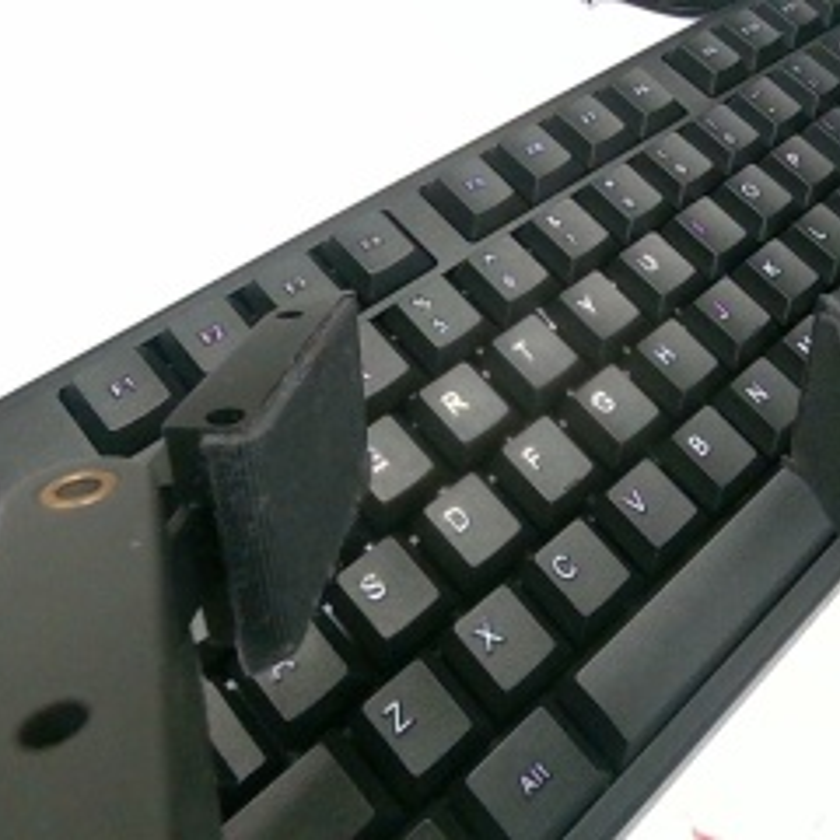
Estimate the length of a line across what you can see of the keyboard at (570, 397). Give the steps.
Physical size ≈ 13.0 cm
Opposite edges: (441, 162), (732, 694)
Size in the image = sqrt((732 - 441)^2 + (694 - 162)^2) = 606 px
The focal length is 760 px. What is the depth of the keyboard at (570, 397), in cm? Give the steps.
Distance from the camera = focal length * physical size / size in the image = 760 * 13.0 / 606 = 16.3 cm
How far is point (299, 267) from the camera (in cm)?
15.4
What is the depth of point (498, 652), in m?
0.13
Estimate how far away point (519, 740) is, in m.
0.12
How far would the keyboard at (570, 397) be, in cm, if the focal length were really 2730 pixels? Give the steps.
Distance from the camera = focal length * physical size / size in the image = 2730 * 13.0 / 606 = 58.6 cm
